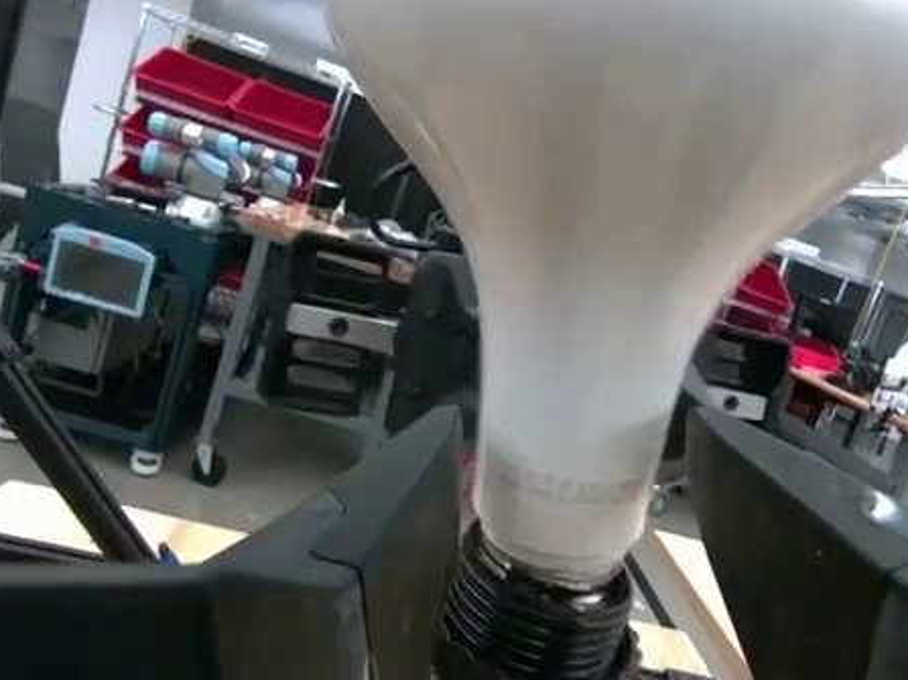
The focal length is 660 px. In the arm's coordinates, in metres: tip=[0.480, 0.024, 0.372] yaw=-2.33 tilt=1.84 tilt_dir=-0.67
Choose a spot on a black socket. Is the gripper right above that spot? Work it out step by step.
Black socket: pixel (527, 628)
Going straight down, the gripper lands at: (571, 453)
Gap right in the image ≈ 0.003 m
Gap up in the image ≈ 0.000 m
Image right, in the arm's axes = (cos(yaw), sin(yaw)) = (cos(-2.33), sin(-2.33)) = (-0.688, -0.725)
Image up, in the arm's axes = (-sin(yaw), cos(yaw)) = (0.725, -0.688)
Move = gap right × image right + gap up × image up = 0.003 × (-0.688, -0.725) + 0.000 × (0.725, -0.688) = (-0.002, -0.002) m
New position = tip + move = (0.480, 0.024) + (-0.002, -0.002) = (0.478, 0.022) m
Length of the move = √((-0.002)² + (-0.002)²) = 0.003 m
Lined up (within 0.02 m)? 0.003 < 0.02, so yes
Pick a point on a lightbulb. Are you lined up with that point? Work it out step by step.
Lightbulb: pixel (640, 102)
Going straight down, the gripper lands at: (571, 453)
Gap right in the image ≈ -0.008 m, after correcting for the viewing angle (in raw pixels, the point is right of the landing spot)
Gap up in the image ≈ -0.025 m, after correcting for the viewing angle (in raw pixels, the point is above the landing spot)
Image right, in the arm's axes = (cos(yaw), sin(yaw)) = (cos(-2.33), sin(-2.33)) = (-0.688, -0.725)
Image up, in the arm's axes = (-sin(yaw), cos(yaw)) = (0.725, -0.688)
Move = gap right × image right + gap up × image up = -0.008 × (-0.688, -0.725) + (-0.025) × (0.725, -0.688) = (-0.013, 0.023) m
New position = tip + move = (0.480, 0.024) + (-0.013, 0.023) = (0.467, 0.047) m
Length of the move = √((-0.013)² + 0.023²) = 0.026 m
Lined up (within 0.02 m)? 0.026 ≥ 0.02, so no
